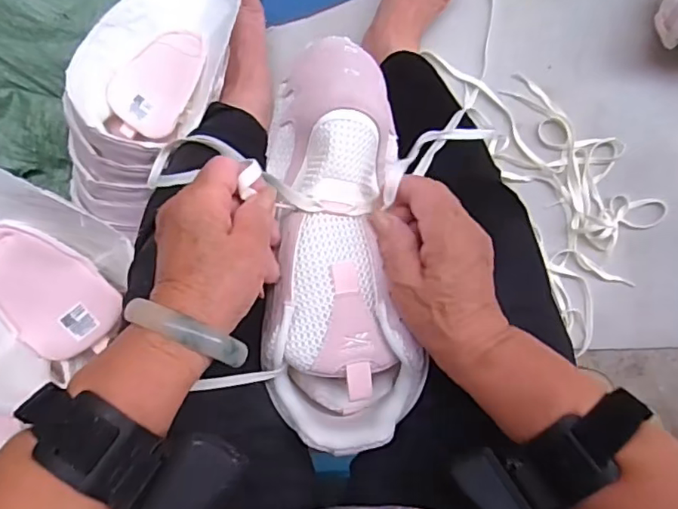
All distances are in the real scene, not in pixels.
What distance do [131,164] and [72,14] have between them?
0.898ft

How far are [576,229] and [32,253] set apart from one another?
2.035 ft

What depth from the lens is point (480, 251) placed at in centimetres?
32.3

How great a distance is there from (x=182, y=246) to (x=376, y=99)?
166 millimetres

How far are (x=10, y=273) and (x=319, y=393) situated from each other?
0.269 m

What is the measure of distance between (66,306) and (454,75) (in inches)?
21.18

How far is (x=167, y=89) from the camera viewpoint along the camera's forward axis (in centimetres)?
60.7

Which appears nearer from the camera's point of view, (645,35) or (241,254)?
(241,254)

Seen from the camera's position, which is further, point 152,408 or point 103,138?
point 103,138

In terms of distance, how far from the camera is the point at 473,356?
1.014 ft

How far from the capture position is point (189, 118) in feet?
1.981

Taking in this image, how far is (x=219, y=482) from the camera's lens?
257mm

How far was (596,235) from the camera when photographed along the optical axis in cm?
72.0

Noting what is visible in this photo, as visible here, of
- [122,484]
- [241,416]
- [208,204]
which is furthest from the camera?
[241,416]

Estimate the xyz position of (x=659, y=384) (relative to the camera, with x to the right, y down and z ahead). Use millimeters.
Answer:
(432, 175, 753)

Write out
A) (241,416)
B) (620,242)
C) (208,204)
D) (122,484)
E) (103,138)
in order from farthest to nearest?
1. (620,242)
2. (103,138)
3. (241,416)
4. (208,204)
5. (122,484)

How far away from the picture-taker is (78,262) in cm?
45.5

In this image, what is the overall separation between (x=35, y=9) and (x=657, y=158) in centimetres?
81.1

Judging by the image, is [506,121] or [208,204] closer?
[208,204]

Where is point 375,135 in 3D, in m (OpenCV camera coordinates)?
(0.024, -0.077, 0.363)

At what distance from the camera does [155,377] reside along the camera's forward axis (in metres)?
0.265

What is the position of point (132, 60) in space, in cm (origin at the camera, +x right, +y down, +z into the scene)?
(-22.2, -20.9, 60.1)

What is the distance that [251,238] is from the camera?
0.994ft
